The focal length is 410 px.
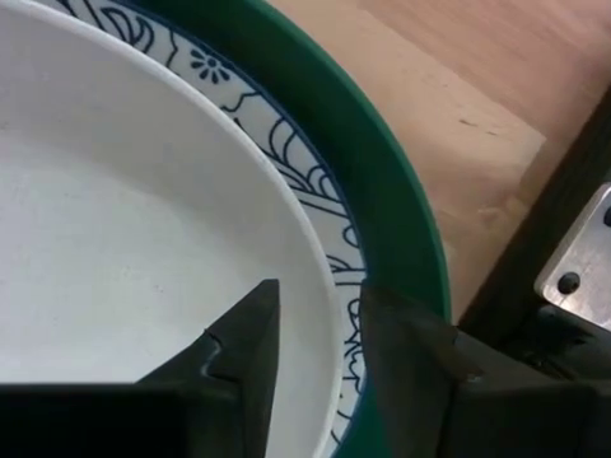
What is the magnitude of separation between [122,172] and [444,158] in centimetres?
11.6

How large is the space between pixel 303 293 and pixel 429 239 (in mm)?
45

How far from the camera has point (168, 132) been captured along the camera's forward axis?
0.121 meters

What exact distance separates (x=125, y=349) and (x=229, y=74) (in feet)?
0.323

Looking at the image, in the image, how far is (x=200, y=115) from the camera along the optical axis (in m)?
0.117

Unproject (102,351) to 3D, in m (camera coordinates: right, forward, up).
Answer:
(-0.070, 0.140, -0.042)

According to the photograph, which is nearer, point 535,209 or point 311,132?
point 311,132

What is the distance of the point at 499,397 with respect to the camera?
50 millimetres

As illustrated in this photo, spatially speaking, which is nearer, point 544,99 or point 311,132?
point 311,132

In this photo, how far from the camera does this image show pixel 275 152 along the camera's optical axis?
0.127m

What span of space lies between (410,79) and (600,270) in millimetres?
109

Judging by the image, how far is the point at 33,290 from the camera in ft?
0.430

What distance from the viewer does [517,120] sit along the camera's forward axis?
6.43 inches

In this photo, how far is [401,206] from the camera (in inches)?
5.26

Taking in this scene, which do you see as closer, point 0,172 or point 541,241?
point 0,172

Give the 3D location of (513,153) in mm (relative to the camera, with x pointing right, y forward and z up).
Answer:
(83, 168, 30)

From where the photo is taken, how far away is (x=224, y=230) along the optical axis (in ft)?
0.445

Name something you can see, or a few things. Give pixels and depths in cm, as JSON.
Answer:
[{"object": "plain white plate", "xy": [55, 218], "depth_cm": 12.7}, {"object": "dark green plate", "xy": [378, 166], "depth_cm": 13.0}]
